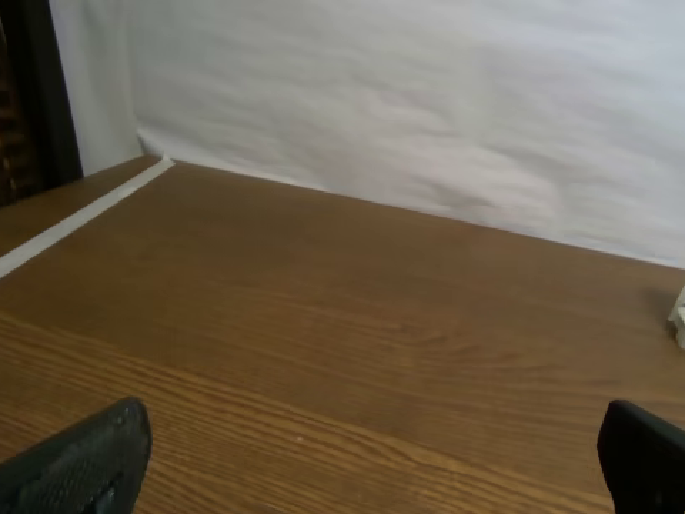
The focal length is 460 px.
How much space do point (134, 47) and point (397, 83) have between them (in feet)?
1.30

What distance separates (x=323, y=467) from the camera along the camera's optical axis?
287mm

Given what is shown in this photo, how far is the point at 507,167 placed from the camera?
580 millimetres

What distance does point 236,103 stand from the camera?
0.68 meters

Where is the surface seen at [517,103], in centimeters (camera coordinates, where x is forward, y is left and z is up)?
(54.3, -21.1, 18.5)

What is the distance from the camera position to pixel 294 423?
0.32 meters

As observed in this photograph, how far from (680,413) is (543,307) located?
5.86 inches

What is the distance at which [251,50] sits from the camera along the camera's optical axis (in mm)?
630

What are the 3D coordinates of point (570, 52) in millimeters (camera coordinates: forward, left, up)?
(501, -256, 230)

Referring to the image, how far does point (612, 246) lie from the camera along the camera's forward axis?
575 mm

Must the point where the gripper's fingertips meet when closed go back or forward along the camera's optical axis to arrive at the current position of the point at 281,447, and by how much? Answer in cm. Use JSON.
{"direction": "forward", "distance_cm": 20.2}

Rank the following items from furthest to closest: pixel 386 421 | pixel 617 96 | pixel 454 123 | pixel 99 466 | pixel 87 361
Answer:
pixel 454 123 > pixel 617 96 > pixel 87 361 > pixel 386 421 > pixel 99 466

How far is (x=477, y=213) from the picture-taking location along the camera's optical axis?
0.62 meters

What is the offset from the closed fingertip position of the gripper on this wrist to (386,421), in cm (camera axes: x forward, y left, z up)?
(22.6, -2.5, -7.9)

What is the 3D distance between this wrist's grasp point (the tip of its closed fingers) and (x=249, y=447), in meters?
0.23

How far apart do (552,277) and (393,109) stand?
290 millimetres

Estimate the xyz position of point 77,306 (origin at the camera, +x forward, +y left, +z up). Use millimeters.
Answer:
(412, 228, -43)

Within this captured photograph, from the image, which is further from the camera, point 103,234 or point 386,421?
point 103,234

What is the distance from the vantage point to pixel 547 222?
592mm

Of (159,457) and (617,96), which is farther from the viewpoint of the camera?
(617,96)

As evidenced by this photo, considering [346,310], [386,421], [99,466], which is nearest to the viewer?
[99,466]

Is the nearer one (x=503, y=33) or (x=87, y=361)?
(x=87, y=361)

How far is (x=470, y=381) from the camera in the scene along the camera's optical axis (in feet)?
1.19

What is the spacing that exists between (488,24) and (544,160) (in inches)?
6.83

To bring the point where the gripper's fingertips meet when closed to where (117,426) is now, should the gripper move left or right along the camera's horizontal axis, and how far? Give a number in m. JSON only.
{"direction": "left", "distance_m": 0.049}

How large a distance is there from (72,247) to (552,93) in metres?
0.56

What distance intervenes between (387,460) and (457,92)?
442 mm
